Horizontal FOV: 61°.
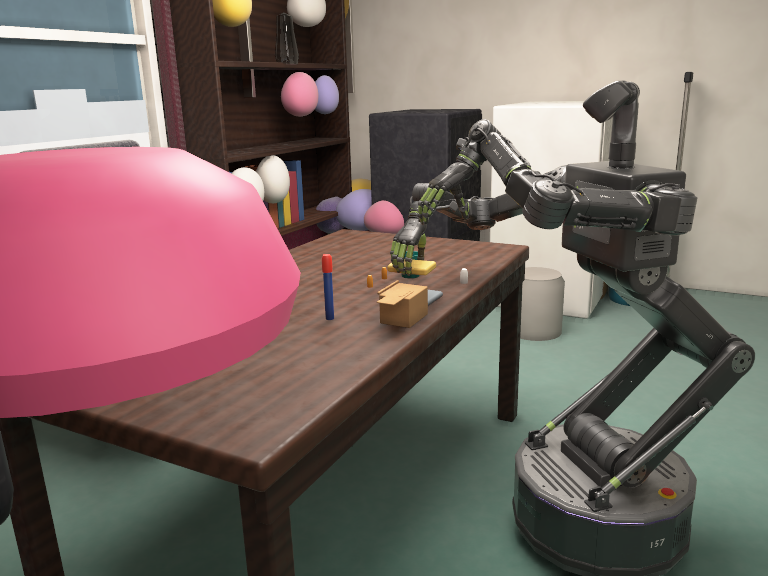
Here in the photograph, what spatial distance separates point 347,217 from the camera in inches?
172.89

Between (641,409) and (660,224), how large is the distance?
1.567 m

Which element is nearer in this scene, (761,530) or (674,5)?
(761,530)

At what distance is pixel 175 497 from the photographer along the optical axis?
7.398 feet

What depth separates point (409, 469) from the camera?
2382 mm

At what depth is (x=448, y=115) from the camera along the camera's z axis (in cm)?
390.3

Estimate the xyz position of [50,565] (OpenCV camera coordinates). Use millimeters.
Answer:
(-856, 712, 1660)

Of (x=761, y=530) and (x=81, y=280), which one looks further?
(x=761, y=530)

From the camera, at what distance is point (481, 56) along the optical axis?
178.10 inches

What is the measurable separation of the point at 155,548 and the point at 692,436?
2.013m

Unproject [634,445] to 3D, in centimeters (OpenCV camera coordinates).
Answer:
(69.7, 43.8, 179.9)

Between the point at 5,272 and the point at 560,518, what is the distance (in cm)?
171.3

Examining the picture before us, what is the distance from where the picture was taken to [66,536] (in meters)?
2.071

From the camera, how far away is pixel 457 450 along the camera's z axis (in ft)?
8.192

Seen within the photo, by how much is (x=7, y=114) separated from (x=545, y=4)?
10.671 ft

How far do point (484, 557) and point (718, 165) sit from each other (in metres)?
3.177

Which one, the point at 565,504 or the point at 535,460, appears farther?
the point at 535,460

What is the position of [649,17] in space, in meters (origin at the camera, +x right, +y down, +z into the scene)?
(1.637, -1.667, 3.986)

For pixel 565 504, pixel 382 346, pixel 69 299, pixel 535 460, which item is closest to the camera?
pixel 69 299

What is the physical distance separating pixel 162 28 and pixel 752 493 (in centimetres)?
328.1

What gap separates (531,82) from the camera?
4.417 m

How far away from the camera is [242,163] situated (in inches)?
153.93

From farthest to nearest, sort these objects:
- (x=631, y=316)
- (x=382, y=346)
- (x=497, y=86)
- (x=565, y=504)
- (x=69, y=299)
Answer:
(x=497, y=86) → (x=631, y=316) → (x=565, y=504) → (x=382, y=346) → (x=69, y=299)
